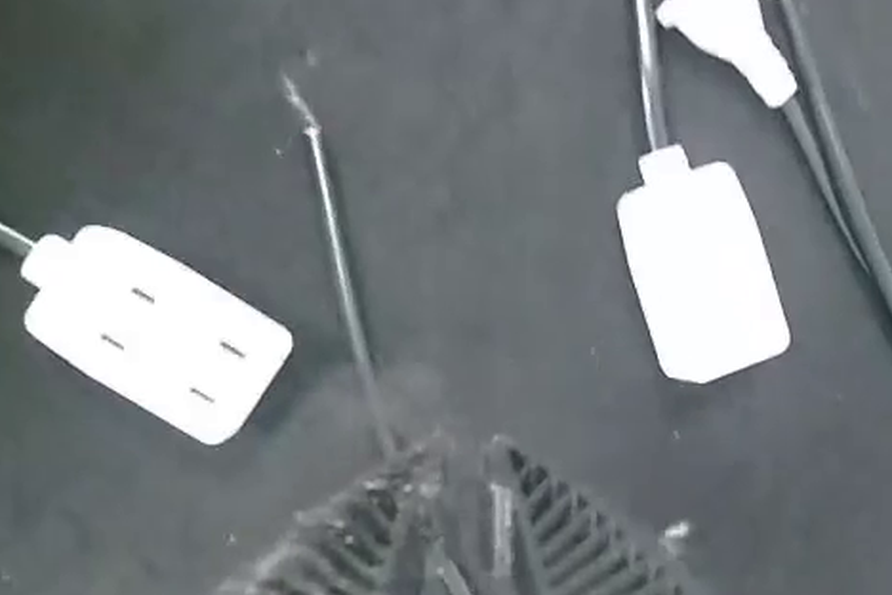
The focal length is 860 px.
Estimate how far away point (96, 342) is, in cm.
18.7
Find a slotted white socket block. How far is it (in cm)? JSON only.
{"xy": [153, 330], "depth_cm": 18.9}
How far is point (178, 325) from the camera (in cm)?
19.0
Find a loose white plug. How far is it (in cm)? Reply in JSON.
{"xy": [723, 10], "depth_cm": 21.6}
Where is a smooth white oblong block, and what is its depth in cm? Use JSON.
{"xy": [700, 267], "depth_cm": 21.9}
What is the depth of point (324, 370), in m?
0.21
